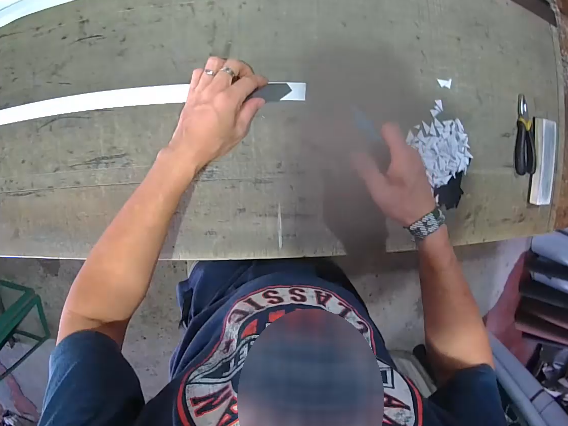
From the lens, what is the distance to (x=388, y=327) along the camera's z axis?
5.279 ft

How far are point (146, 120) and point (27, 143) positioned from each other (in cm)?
21.6

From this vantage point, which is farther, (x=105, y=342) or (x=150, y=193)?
(x=150, y=193)

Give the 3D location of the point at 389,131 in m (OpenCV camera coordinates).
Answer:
(0.124, -0.094, 0.342)

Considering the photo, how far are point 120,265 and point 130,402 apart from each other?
14.6 cm

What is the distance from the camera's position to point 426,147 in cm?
45.2

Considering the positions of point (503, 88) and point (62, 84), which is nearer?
point (62, 84)

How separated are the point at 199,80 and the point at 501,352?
2047 millimetres

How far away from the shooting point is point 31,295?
1.212 meters

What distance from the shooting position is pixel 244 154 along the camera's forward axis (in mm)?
424

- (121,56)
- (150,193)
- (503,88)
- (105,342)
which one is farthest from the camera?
(503,88)

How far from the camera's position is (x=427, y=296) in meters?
0.362

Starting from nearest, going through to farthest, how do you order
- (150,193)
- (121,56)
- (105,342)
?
(105,342), (150,193), (121,56)

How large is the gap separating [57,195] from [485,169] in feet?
2.407

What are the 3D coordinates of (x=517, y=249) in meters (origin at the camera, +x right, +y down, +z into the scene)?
(1.496, 0.231, 1.566)

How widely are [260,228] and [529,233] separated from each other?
24.31 inches

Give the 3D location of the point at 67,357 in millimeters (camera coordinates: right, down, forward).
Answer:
(-203, 140, 220)

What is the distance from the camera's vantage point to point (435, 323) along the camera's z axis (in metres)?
0.348

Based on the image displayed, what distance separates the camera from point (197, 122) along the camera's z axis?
1.107ft

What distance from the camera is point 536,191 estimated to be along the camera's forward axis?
1.619ft

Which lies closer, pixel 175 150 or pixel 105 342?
pixel 105 342

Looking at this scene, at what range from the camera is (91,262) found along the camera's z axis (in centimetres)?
28.5

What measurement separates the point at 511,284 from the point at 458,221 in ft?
5.712
